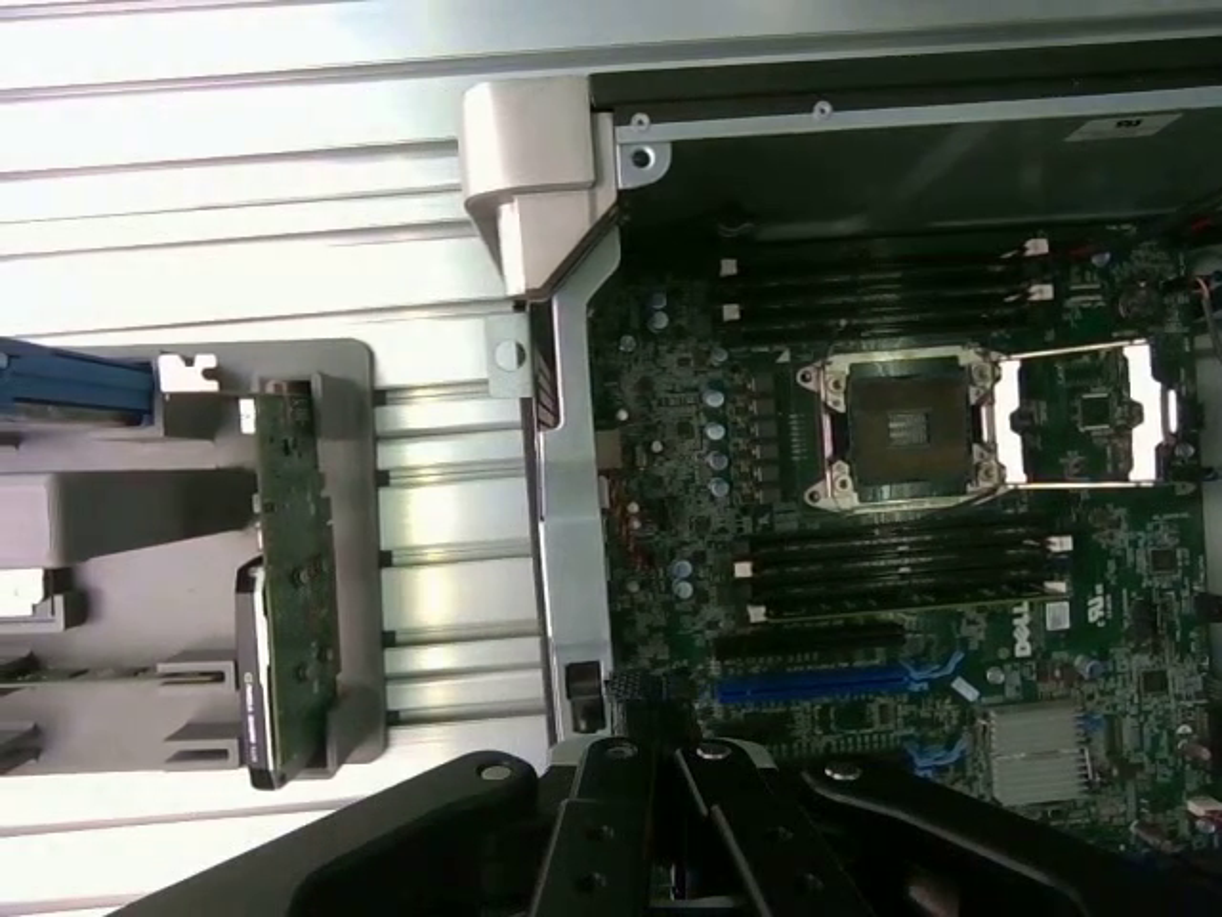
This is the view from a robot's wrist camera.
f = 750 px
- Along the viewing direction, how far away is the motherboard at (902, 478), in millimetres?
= 353
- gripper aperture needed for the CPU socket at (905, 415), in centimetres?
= 8.0
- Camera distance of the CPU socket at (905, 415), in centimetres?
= 35.2
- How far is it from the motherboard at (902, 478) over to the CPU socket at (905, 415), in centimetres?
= 3.0
